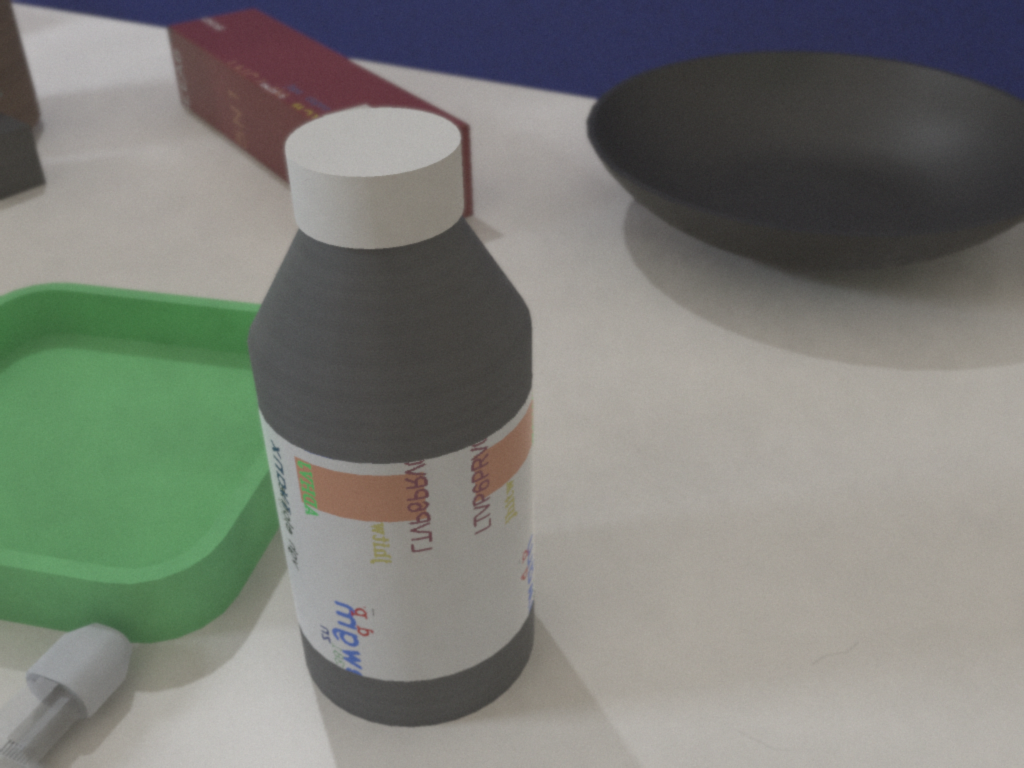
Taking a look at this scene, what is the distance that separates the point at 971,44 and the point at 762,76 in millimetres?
229

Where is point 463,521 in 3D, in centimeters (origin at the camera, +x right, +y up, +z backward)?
(-0.9, -2.6, -20.8)

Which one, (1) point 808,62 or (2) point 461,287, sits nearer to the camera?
(2) point 461,287

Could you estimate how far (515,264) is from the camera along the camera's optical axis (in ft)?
1.328

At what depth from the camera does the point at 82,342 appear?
0.361m

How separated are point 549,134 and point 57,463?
0.911 feet

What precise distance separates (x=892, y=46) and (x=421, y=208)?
559mm

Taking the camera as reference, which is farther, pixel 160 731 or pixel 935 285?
pixel 935 285

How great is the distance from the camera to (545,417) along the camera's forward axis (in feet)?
1.076

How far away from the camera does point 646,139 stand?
0.451 metres

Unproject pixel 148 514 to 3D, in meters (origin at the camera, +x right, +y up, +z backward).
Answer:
(-0.096, -0.034, -0.291)

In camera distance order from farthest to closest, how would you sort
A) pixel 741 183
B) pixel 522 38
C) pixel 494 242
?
pixel 522 38 → pixel 741 183 → pixel 494 242

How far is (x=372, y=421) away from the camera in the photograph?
0.191 metres

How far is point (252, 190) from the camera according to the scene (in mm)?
460

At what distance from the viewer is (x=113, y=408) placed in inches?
13.00

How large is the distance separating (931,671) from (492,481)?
0.115m

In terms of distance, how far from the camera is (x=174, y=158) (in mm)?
489

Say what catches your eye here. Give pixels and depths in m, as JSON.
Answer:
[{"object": "tray", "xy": [128, 459], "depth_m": 0.310}, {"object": "bottle", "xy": [398, 425], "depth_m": 0.191}]
